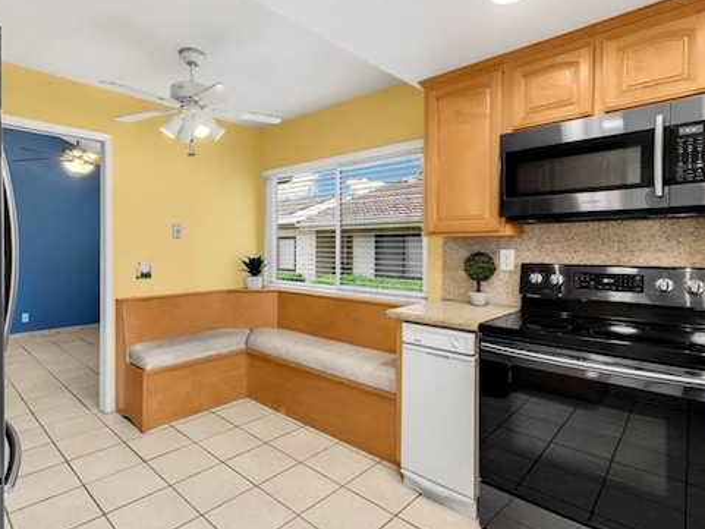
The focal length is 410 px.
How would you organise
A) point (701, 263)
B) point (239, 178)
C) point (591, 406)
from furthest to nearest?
point (239, 178)
point (701, 263)
point (591, 406)

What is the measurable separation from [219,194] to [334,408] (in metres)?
2.33

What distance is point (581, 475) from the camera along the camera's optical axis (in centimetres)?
180

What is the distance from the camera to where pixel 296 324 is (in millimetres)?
3711

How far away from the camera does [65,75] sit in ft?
9.06

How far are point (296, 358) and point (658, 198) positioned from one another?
234cm

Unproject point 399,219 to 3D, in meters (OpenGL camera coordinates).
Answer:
(0.36, 0.37, -3.35)

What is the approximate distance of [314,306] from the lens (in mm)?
3582

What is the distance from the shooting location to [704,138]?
182 cm

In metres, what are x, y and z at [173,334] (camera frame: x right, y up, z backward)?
(-1.57, -0.61, -3.38)

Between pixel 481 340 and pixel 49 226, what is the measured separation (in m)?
5.95

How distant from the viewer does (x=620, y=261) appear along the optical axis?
2250 millimetres

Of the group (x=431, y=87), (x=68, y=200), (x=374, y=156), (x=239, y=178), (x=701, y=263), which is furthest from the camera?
(x=68, y=200)

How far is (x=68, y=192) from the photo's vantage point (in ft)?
17.8

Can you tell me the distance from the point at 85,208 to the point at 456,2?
5846 millimetres

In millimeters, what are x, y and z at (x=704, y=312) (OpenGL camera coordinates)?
(1558, -215, -2028)

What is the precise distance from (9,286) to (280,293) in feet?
9.93

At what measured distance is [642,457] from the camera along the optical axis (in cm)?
167

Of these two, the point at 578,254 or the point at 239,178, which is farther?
the point at 239,178

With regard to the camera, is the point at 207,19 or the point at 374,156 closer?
the point at 207,19

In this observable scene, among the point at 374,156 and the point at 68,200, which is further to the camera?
the point at 68,200

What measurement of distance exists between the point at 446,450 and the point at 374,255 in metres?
1.73

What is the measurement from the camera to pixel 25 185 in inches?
196
